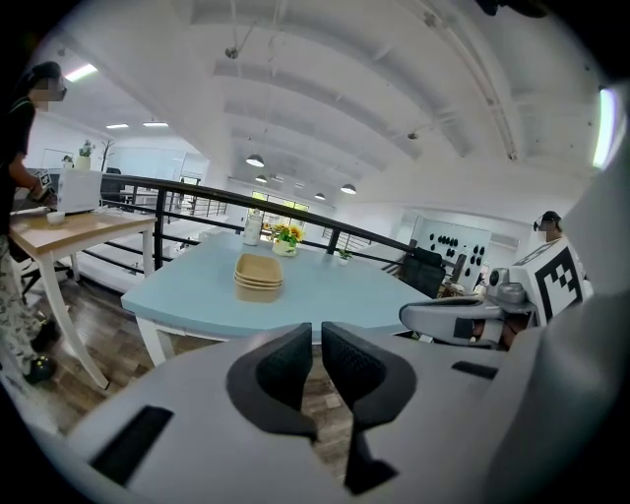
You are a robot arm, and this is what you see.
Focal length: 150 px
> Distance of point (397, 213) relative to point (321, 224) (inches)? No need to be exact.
177
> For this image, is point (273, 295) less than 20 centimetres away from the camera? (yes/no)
no
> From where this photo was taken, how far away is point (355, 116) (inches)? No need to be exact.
110
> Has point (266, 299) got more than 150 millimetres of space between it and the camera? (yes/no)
yes
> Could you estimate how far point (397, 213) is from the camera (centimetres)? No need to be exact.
460
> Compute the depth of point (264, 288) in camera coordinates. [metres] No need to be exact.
0.32
